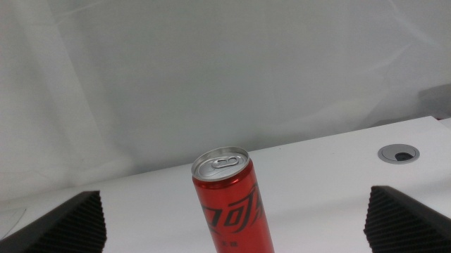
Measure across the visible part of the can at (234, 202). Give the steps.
True size ~ 5.2 cm
Opposite edges: (203, 210), (260, 196)
Size in pixels = sqrt((260 - 203)**2 + (210 - 196)**2) = 59 px
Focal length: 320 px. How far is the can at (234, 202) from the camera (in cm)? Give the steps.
Depth = focal length * true size / size in pixels = 320 * 5.2 / 59 = 28.2 cm
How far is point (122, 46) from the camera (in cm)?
54.1
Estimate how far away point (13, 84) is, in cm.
55.9
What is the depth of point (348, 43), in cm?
55.9
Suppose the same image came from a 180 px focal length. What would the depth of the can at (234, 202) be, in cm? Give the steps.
Depth = focal length * true size / size in pixels = 180 * 5.2 / 59 = 15.9 cm
